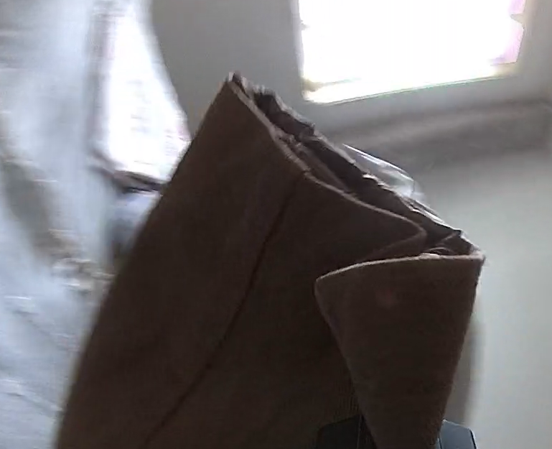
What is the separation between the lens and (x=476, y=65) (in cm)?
243.5

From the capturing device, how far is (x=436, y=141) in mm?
2778

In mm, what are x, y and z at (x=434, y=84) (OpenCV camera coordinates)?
(929, -885, 2506)

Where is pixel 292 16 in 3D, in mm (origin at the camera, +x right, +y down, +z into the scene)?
(32, -1039, 2047)

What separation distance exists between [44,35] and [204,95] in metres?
1.999

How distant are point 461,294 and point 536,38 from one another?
291.4cm

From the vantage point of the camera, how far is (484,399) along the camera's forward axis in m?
1.919

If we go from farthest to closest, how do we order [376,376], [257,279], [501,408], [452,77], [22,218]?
[452,77] → [501,408] → [22,218] → [257,279] → [376,376]

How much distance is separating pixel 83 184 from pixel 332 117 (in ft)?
7.399

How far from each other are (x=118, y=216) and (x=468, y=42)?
7.852 ft

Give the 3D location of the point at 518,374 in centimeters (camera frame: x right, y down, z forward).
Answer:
(124.5, 77.9, 195.7)

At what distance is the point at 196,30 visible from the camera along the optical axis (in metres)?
2.023

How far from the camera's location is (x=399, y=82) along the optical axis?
2.489 meters

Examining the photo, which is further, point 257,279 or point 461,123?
point 461,123

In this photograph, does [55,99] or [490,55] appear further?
[490,55]

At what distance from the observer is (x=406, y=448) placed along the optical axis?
0.079 metres

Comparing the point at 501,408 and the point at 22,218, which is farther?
the point at 501,408

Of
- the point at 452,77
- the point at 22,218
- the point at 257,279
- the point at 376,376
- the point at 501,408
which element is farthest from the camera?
the point at 452,77

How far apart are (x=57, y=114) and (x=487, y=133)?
2.932m

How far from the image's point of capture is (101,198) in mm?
550

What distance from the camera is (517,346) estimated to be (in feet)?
6.734

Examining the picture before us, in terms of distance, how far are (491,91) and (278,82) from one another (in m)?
1.406

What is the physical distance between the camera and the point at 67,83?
469 millimetres
